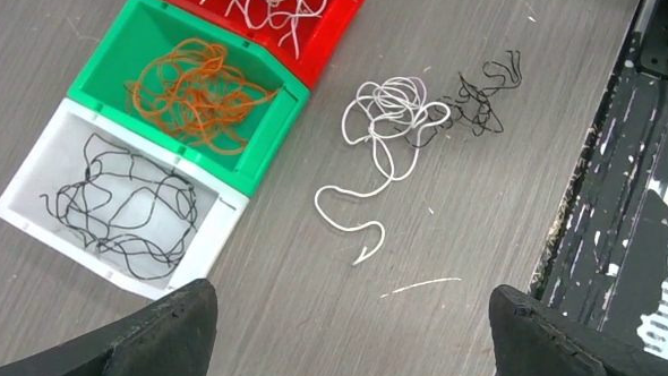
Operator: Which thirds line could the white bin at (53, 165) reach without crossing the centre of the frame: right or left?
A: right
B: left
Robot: B
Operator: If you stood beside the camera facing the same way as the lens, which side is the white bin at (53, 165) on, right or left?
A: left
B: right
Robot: A
